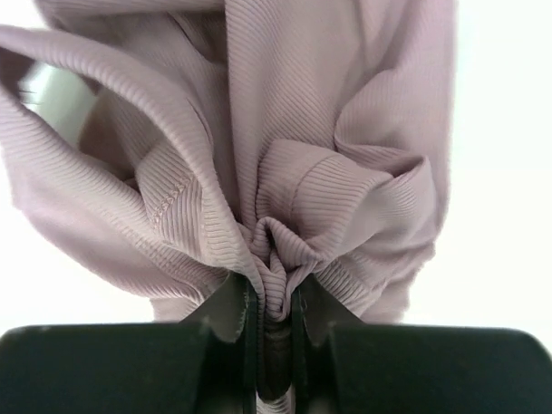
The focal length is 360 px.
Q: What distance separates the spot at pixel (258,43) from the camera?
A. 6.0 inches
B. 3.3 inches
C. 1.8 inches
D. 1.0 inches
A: A
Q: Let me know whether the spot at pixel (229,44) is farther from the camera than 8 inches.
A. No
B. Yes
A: A
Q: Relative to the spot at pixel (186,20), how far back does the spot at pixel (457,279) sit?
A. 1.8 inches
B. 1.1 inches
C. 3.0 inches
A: B
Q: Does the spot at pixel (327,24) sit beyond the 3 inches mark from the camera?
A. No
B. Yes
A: B
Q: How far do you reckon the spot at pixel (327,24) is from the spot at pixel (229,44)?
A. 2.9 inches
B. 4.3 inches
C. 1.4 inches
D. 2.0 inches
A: D
